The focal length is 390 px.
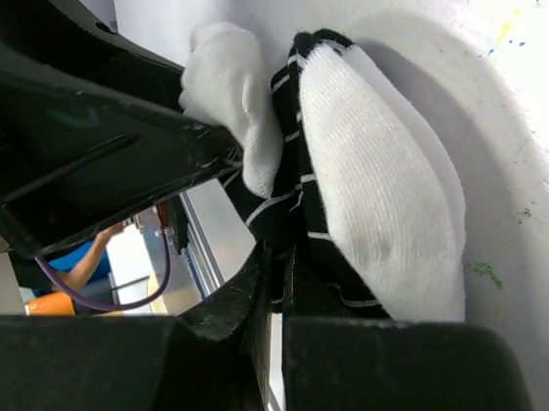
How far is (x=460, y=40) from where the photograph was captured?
75 millimetres

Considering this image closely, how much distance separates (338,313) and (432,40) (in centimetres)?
6.2

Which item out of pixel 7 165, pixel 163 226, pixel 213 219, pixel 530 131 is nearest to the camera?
pixel 530 131

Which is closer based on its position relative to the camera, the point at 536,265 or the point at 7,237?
the point at 536,265

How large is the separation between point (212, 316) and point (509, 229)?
6.2 cm

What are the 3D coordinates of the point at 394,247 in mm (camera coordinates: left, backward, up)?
(-24, -76, -8)

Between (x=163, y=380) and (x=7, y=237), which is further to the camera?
(x=7, y=237)

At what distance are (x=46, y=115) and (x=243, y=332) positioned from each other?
0.107 m

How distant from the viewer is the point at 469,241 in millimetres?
85

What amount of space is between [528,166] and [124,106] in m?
0.113

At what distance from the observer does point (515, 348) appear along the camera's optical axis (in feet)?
0.264

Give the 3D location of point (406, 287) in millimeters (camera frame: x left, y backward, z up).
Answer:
(-27, -77, -17)

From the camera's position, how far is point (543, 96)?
6.3cm

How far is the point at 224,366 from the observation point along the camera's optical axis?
0.168 ft

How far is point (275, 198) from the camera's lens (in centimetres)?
12.7

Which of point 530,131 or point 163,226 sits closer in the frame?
point 530,131

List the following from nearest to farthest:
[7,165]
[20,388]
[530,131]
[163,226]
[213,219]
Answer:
[20,388]
[530,131]
[7,165]
[213,219]
[163,226]

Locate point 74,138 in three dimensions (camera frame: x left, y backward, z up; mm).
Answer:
(66, -131, 22)

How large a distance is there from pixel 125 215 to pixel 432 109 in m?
0.107

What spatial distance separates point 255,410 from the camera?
0.075m

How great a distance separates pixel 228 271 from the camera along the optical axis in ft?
0.965

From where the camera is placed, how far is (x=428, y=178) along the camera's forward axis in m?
0.072
